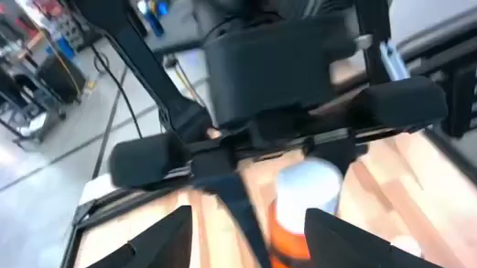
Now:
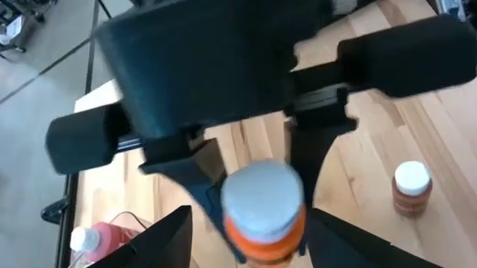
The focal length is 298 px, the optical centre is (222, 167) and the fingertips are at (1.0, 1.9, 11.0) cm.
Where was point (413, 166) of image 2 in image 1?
[403, 241]
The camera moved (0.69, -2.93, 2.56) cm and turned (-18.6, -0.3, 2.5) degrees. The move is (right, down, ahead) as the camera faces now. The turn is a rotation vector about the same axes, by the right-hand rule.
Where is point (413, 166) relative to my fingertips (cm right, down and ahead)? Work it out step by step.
Match in image 1: (403, 241)
Lens distortion: small
Without the rotation = (403, 241) rotated by (18.6, 0.3, -2.5) degrees = (402, 135)
Disparity in y = 135 - 166 = -31 px
Pixels from centre = 135 - 167 = -32 px
Depth = (focal length * move down - pixels from centre * move ahead) / disparity = (298 * (-2.93) - (-32) * 2.56) / (-31) = (-873.14 - (-81.92)) / (-31) = -791.22 / (-31) = 25.5 cm
Right of the camera ~ 16.6 cm
Down from the camera ~ -0.1 cm
From the fingertips = (right, down, depth) - fingertips = (16.6, -0.1, 25.5) - (1.0, 1.9, 11.0) = (15.6, -2.0, 14.5) cm
Is that point where the fingertips would close? no
